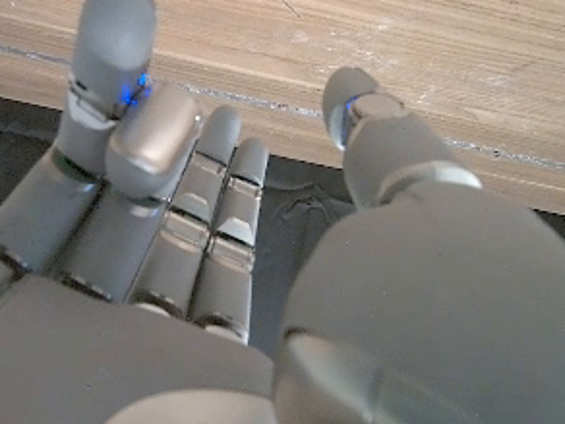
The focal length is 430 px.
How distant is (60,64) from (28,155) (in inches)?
10.93

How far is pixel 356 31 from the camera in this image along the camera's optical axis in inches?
11.46

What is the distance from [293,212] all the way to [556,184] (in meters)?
0.342

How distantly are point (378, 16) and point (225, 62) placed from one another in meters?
0.139

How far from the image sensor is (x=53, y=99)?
1.826 feet

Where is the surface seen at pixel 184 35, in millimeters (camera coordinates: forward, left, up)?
(320, 76, 125)

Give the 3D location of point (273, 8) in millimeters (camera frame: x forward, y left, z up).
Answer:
(273, 8, 118)

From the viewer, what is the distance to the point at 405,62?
1.085ft

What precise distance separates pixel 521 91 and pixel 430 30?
0.116 meters

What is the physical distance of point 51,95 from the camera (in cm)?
53.8

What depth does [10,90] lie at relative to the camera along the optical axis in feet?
1.761

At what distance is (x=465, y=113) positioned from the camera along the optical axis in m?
0.417

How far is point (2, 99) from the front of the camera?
23.59 inches

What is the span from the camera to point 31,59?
40.6 centimetres

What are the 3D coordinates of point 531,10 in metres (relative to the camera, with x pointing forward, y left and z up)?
(0.255, -0.124, 0.097)

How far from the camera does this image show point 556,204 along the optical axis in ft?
2.522
